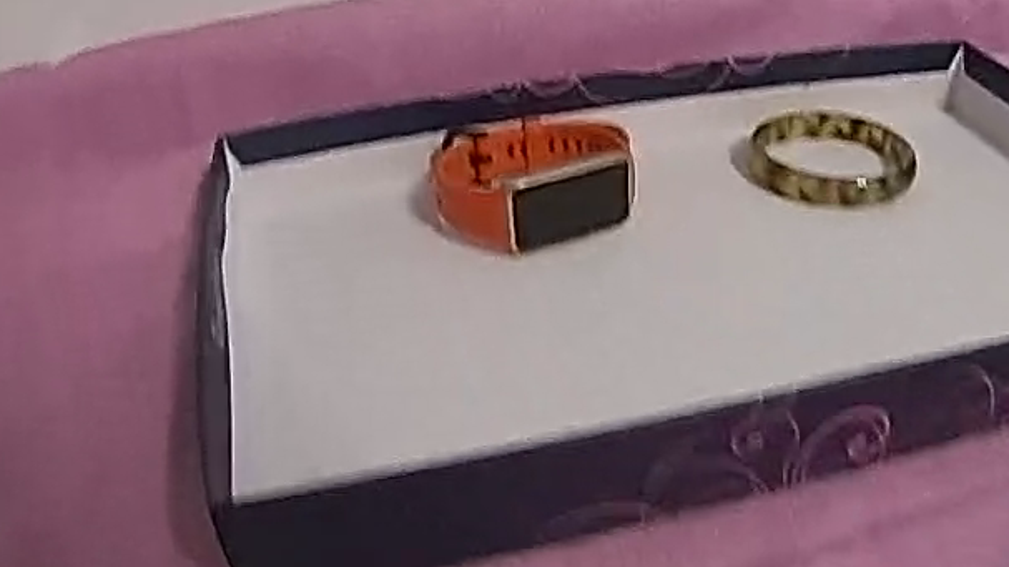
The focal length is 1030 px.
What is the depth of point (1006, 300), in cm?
30.1
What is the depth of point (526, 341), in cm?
28.0
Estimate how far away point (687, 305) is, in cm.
29.5
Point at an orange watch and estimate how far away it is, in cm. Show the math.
Position in the image: (516, 187)
Edge pixels: (434, 201), (632, 168)
Span in pixels = √((632 - 434)² + (201 - 168)²) = 201 px
Physical span ≈ 6.3 cm
Depth = focal length × physical span / span in pixels = 1030 × 6.3 / 201 = 32.3 cm
